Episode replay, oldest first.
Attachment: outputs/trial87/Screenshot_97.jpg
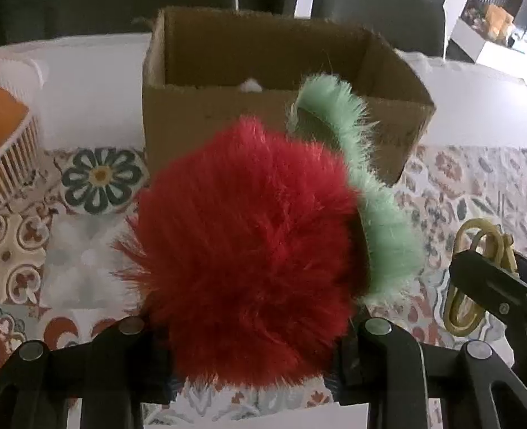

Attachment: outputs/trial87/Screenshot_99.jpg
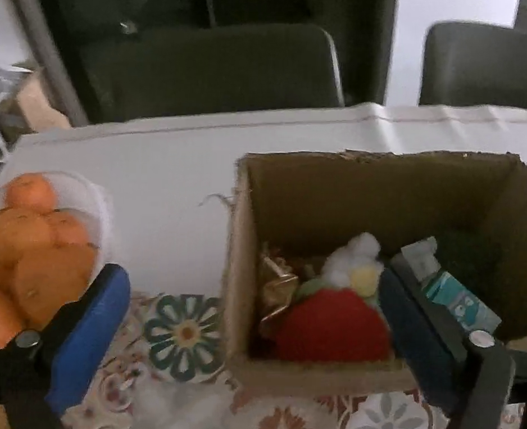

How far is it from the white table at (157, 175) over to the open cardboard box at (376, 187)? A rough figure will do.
0.31 m
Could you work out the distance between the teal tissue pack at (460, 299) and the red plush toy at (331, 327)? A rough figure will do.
0.11 m
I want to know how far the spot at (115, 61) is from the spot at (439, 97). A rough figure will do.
0.55 m
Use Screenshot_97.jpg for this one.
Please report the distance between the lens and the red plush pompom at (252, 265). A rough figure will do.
0.07 m
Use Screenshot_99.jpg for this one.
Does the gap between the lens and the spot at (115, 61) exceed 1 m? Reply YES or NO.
NO
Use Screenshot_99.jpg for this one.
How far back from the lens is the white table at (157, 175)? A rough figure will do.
0.45 m
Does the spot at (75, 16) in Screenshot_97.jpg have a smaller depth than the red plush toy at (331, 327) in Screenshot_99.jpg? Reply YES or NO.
NO
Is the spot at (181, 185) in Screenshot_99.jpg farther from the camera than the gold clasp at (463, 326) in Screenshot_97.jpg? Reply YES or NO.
YES
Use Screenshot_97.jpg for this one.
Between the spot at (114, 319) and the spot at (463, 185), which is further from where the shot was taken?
the spot at (463, 185)
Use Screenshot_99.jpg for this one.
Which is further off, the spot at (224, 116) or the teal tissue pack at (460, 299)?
the spot at (224, 116)
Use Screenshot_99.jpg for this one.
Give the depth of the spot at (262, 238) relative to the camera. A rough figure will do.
0.32 m
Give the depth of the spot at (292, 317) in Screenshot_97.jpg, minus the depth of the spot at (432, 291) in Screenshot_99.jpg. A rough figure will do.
-0.17 m
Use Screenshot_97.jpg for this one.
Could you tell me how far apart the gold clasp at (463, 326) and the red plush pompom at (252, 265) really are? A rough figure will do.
0.13 m
